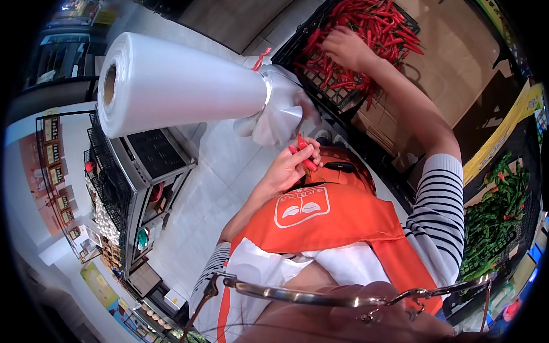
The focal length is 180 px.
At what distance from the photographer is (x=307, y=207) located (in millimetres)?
262

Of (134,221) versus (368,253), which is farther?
(134,221)

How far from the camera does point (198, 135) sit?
1.633m

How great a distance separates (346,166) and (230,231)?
31.7 cm

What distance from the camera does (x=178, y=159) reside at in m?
1.584

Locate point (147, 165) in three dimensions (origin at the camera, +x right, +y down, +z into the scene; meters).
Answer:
(-1.064, -0.051, 1.248)

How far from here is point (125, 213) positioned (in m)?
1.105

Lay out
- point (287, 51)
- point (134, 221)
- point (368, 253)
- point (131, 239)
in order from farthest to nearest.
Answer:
point (131, 239) > point (134, 221) > point (287, 51) > point (368, 253)

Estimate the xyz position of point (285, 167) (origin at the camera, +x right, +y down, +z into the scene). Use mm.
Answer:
(20, -7, 328)

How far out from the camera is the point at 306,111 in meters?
0.479

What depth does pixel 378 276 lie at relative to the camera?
148 mm

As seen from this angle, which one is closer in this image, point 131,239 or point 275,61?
point 275,61

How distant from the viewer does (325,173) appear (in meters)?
0.424

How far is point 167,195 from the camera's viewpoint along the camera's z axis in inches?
78.12

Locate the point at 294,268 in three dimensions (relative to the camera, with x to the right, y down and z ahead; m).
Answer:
(0.021, 0.108, 0.179)

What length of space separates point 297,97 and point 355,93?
16.1 centimetres

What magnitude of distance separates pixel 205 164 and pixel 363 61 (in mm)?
1653

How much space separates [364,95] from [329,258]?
420 mm

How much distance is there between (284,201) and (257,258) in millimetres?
114

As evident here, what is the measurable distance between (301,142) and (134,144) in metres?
1.638

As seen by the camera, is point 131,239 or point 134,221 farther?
point 131,239

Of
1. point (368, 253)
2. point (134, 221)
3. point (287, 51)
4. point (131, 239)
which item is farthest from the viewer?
point (131, 239)

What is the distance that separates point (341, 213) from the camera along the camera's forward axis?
23.1 centimetres
